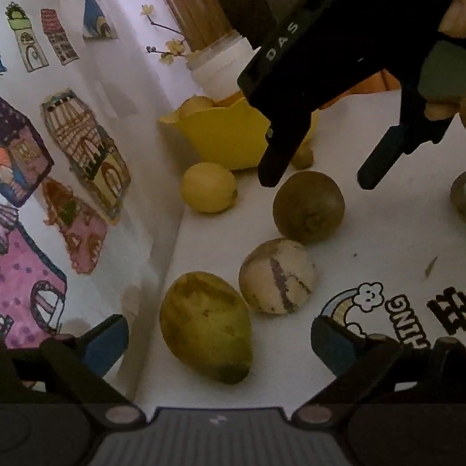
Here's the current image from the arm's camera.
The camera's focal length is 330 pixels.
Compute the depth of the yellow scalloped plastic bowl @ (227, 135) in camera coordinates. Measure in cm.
35.0 cm
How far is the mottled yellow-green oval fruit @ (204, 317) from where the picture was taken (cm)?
16.6 cm
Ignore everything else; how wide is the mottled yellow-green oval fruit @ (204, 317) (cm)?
5.6 cm
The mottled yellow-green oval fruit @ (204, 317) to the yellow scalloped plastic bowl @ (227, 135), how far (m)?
0.241 m
